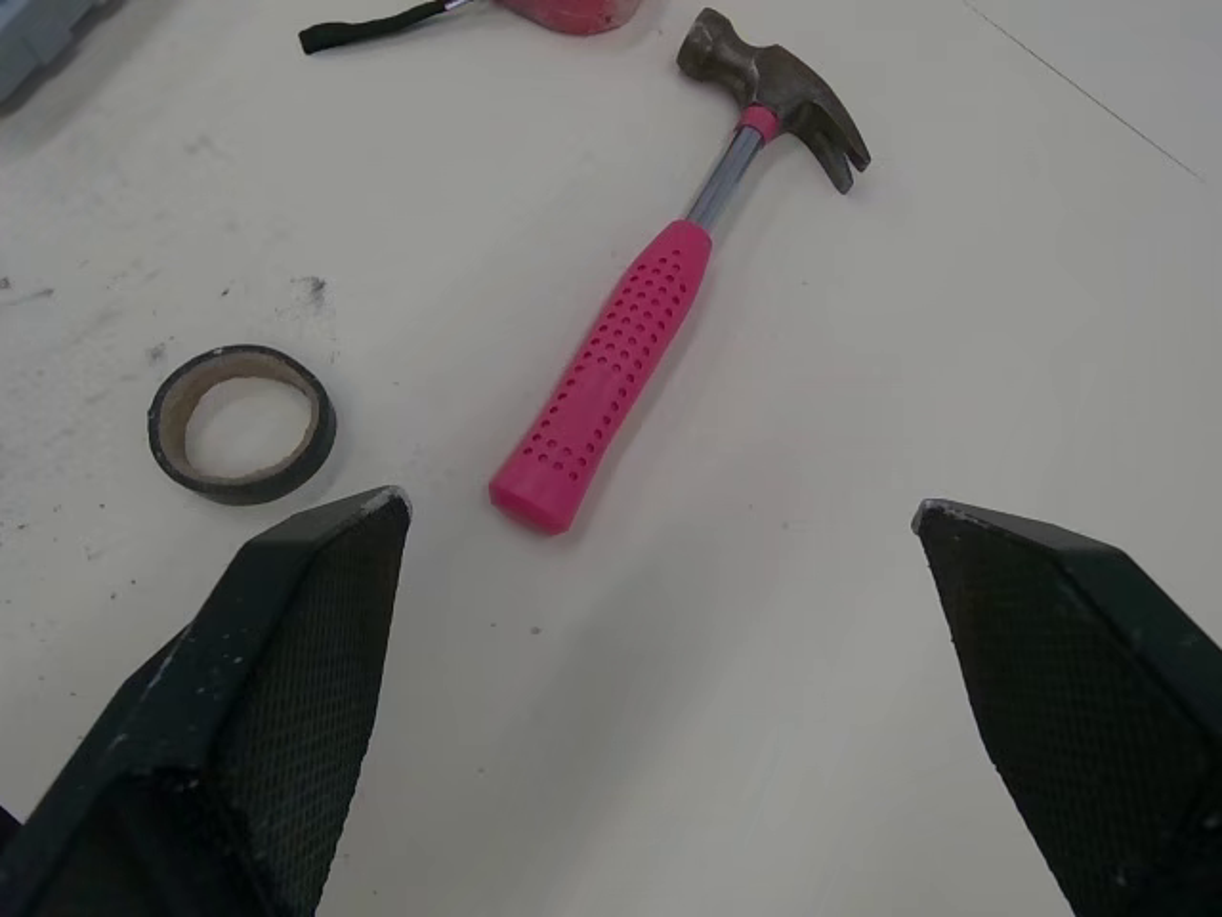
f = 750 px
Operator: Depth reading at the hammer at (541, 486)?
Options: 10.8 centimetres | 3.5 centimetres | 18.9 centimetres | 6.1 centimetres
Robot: 18.9 centimetres
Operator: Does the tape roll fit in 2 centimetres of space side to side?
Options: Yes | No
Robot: No
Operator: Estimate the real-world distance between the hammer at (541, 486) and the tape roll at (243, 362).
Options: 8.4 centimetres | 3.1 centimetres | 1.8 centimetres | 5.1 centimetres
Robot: 8.4 centimetres
